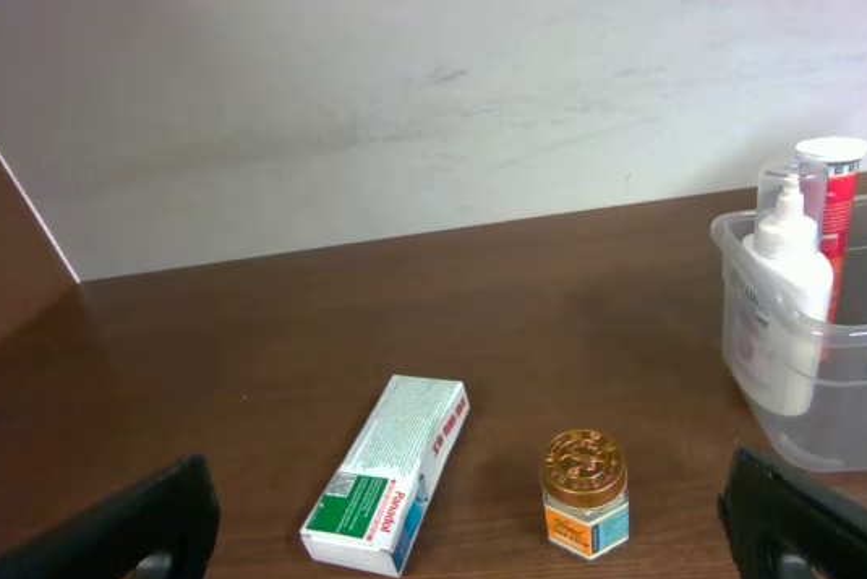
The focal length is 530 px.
<question>To move the round gold embossed lid toward the middle of the image, do I slide it left or right?</question>
<answer>Left</answer>
<question>If you stood in front of the camera looking at it, would the round gold embossed lid be on your right?</question>
<answer>No</answer>
